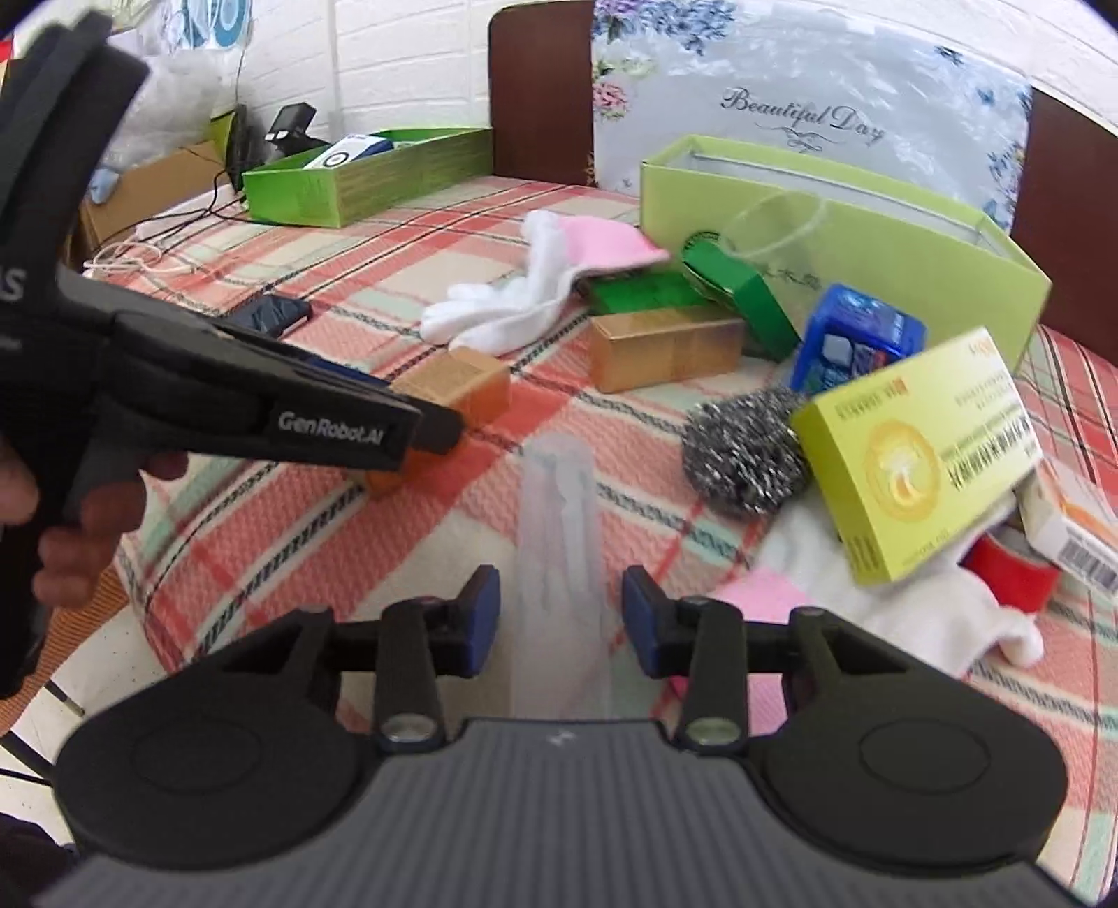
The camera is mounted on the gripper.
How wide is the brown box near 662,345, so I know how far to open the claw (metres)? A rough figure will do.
approximately 0.04 metres

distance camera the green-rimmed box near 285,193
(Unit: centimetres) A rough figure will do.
approximately 48 centimetres

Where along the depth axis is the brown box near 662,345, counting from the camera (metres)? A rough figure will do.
approximately 0.24 metres

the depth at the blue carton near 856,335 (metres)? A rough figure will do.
approximately 0.20 metres

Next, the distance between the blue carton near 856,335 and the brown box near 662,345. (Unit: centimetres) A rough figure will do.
approximately 9 centimetres

